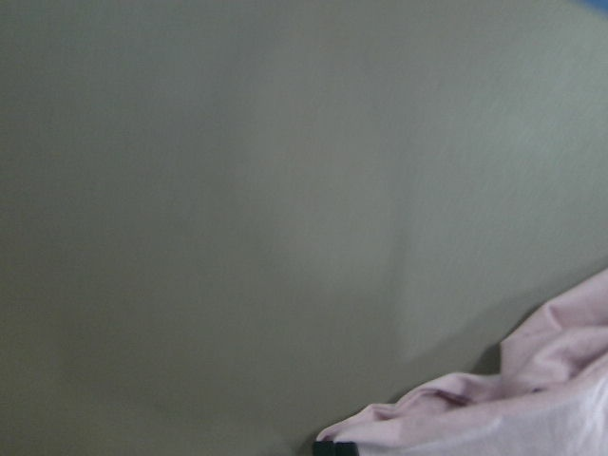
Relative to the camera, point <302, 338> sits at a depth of 17 centimeters.
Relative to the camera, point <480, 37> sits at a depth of 18 centimeters.
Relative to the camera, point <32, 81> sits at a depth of 17 centimeters.
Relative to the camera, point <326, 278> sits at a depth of 17 centimeters.
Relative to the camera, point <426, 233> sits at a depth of 18 centimeters.
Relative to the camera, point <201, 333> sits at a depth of 17 centimeters.
